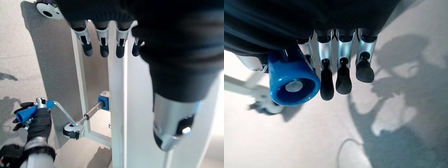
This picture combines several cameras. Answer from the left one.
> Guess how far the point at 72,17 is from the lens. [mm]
68 millimetres
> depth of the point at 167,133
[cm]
6.9 centimetres
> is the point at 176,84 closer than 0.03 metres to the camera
no
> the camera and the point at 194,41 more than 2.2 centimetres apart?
yes
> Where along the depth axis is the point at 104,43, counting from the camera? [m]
0.162 metres
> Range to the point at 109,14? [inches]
2.4 inches
